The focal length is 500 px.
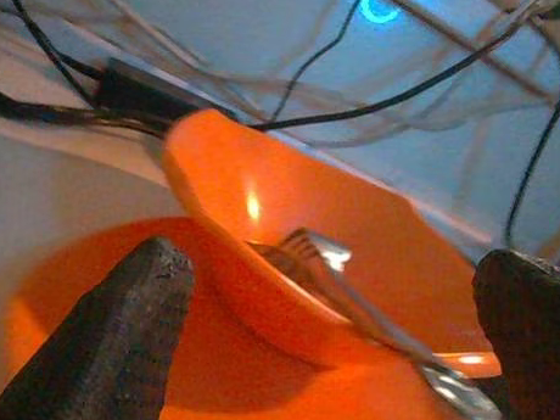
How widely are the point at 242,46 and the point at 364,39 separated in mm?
120

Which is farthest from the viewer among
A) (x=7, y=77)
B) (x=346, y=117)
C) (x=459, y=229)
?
(x=459, y=229)

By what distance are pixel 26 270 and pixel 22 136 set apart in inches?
5.30

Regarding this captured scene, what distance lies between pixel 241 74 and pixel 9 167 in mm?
263

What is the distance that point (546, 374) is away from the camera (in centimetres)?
7.7

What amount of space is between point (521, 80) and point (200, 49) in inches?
12.92

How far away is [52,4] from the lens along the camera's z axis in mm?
442

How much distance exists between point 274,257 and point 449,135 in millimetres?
352

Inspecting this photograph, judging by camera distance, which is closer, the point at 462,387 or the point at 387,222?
the point at 462,387

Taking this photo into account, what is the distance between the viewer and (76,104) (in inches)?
15.45

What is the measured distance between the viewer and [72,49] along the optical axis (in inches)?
17.15

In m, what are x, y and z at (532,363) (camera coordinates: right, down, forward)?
(0.042, 0.026, 0.080)

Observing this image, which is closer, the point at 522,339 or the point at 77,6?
the point at 522,339

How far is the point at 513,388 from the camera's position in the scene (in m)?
0.086

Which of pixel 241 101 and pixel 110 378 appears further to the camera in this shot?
pixel 241 101

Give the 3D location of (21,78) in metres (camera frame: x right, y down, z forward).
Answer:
(-0.199, -0.100, 0.378)

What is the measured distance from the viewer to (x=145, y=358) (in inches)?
2.88

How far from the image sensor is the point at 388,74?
1.654ft

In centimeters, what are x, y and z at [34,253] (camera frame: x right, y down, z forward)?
(-10.8, 2.0, 21.5)

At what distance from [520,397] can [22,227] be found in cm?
21.8

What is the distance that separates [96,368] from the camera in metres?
0.062

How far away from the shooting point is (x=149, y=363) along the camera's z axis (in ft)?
0.244

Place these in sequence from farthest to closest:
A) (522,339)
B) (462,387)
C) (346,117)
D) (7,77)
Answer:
(346,117)
(7,77)
(462,387)
(522,339)
